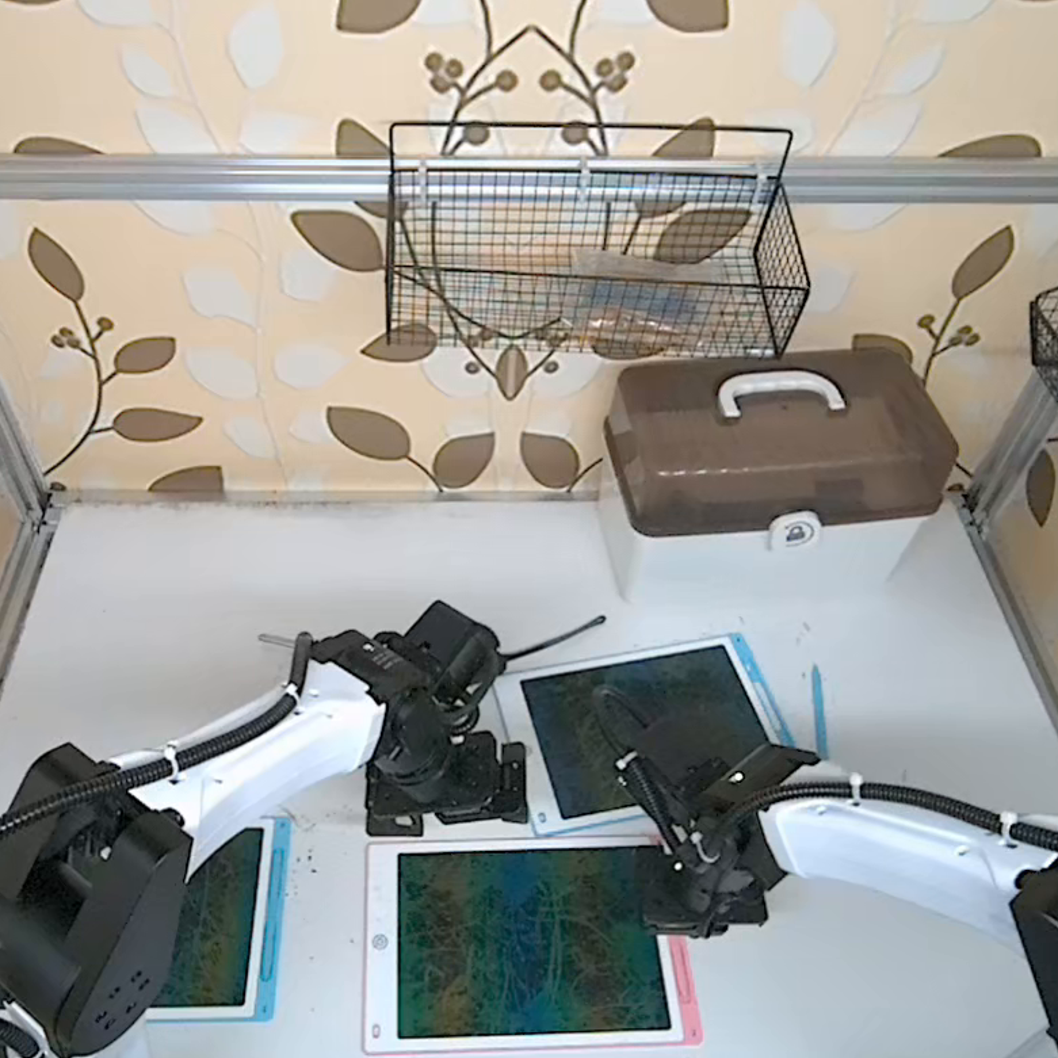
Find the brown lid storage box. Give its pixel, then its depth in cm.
(725, 491), 109.4 cm
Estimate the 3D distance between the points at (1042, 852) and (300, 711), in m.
0.399
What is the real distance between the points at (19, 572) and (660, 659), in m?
0.777
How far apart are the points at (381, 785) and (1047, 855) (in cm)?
48.0
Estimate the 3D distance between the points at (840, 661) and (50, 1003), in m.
0.869
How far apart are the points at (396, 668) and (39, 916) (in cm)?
26.6
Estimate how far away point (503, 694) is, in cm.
104.9
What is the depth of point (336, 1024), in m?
0.851
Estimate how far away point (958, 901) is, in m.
0.524
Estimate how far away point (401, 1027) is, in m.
0.839
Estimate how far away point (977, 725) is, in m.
1.030
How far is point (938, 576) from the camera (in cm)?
114.1
